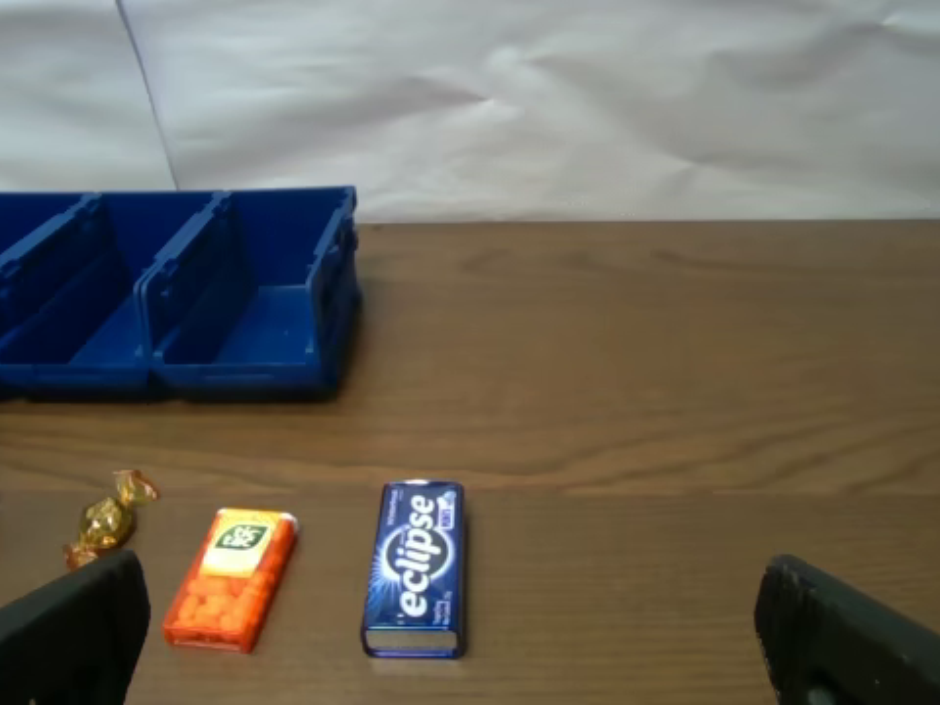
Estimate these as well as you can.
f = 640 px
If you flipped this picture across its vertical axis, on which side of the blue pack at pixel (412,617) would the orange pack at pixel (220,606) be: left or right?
right

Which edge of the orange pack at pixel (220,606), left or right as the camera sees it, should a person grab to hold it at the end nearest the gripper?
right

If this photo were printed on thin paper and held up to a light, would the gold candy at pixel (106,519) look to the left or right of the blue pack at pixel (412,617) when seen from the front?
left

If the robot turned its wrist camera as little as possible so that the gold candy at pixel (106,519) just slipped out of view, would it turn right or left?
right

